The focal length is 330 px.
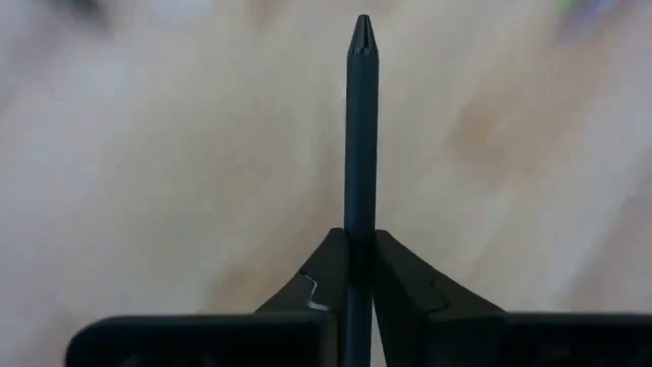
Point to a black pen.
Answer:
(361, 121)

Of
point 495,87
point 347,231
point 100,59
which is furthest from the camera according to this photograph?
point 495,87

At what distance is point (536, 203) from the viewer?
0.513 ft

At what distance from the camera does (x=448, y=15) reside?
0.493ft

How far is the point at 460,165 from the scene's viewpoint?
0.149 meters

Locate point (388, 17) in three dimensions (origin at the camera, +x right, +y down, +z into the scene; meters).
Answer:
(0.026, -0.074, 0.144)

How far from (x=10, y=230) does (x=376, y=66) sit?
134 mm

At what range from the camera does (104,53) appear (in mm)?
121

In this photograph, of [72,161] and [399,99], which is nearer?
[72,161]

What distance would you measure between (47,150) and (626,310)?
0.266 meters

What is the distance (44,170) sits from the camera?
11.6 centimetres

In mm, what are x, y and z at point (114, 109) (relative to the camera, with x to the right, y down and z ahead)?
(-79, -29, 121)

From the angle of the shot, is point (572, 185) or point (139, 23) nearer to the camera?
point (139, 23)

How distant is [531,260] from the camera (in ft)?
0.508

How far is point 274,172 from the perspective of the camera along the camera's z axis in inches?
5.18

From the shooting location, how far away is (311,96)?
13.6cm

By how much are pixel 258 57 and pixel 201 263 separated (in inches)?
3.29

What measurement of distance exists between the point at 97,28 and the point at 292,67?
73 millimetres
